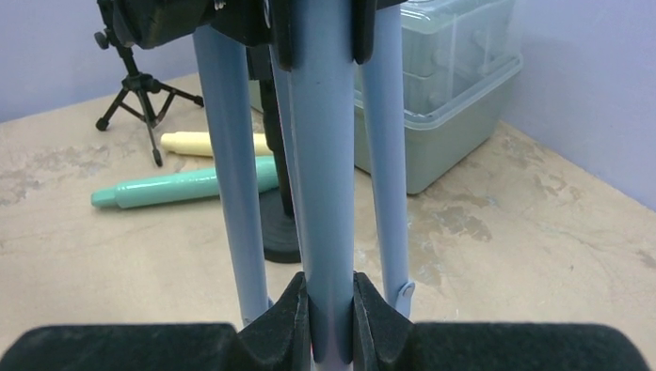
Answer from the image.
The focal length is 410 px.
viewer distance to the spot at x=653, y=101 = 408 millimeters.
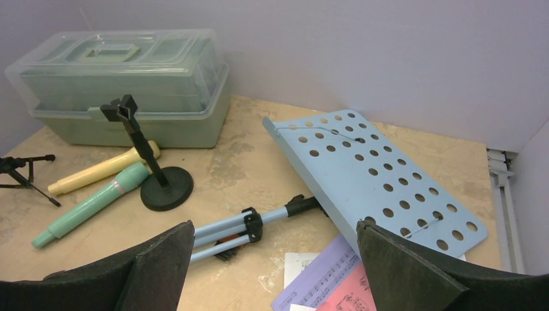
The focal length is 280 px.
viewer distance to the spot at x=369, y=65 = 617 millimeters.
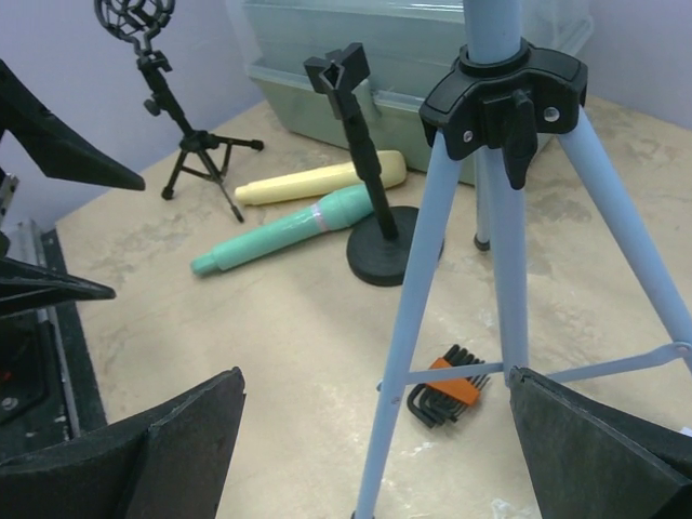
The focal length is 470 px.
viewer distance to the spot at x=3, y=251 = 351 millimeters.
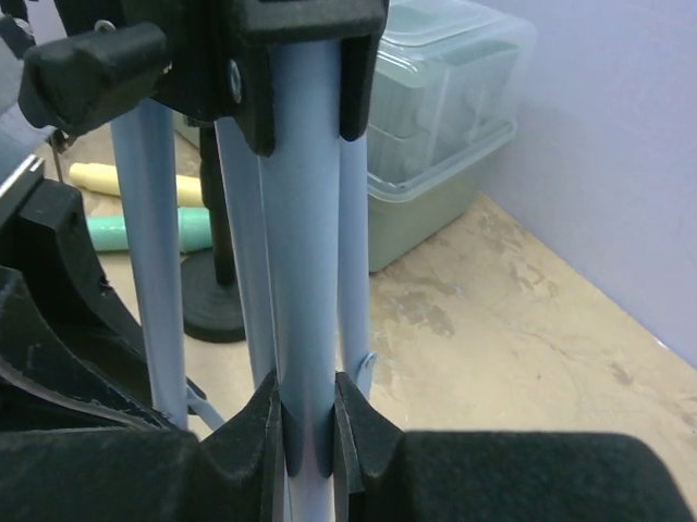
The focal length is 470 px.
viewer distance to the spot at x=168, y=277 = 136 millimeters.
